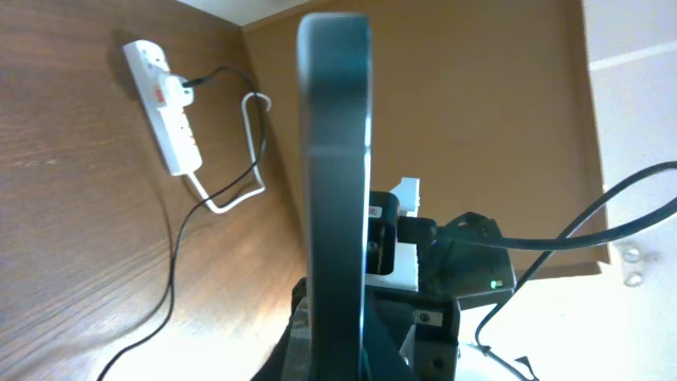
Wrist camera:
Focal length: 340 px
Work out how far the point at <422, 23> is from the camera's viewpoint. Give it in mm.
Around 824 millimetres.

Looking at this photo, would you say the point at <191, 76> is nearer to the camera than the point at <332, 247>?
Nope

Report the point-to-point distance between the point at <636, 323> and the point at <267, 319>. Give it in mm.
2643 millimetres

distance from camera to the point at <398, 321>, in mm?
Estimated at 184 millimetres.

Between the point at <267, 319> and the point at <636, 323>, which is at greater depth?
That's the point at <636, 323>.

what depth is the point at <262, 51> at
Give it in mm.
Around 938 millimetres.

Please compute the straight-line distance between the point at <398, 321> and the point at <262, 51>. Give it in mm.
Approximately 913 millimetres.

